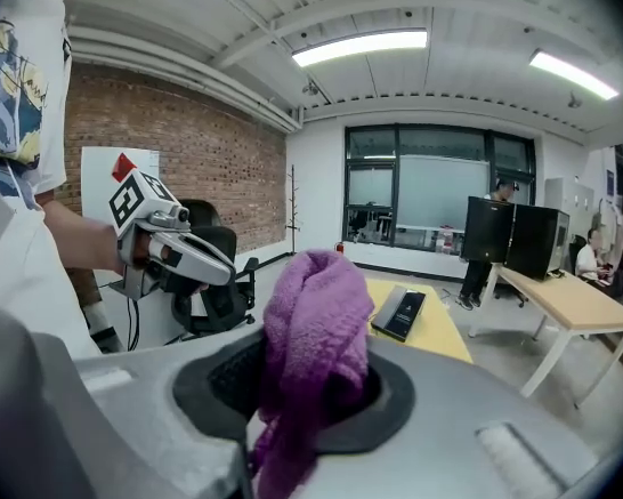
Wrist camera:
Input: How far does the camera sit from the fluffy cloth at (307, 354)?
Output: 6.9 cm.
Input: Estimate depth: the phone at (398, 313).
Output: 45.9 cm.
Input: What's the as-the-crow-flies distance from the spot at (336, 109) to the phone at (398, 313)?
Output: 298.9 cm.
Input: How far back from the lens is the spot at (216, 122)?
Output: 155.5 cm.
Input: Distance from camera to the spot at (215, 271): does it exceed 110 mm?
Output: Yep.
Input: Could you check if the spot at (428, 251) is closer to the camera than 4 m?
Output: Yep.
